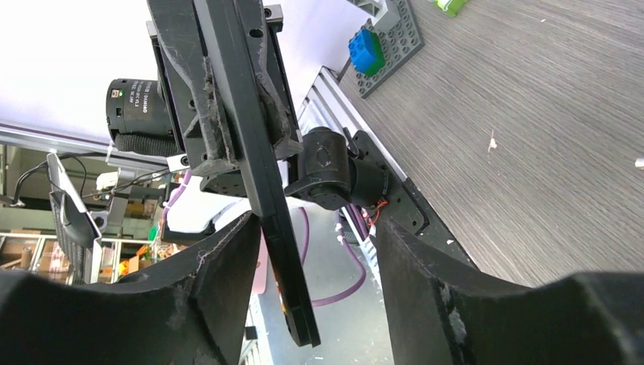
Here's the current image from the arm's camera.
(1) is the point at 38,131 nearer to camera compared to the point at 566,184
Solution: No.
(2) Camera-to-point at 490,146 range? A rough figure will do. Spell it out.
Solution: Fourteen inches.
(3) Camera-wise, the point at 138,141 or the point at 74,97, which is closer?
Solution: The point at 138,141.
(4) The point at 189,61 — depth? A rough figure will do. Spell it out.
Solution: Six inches.
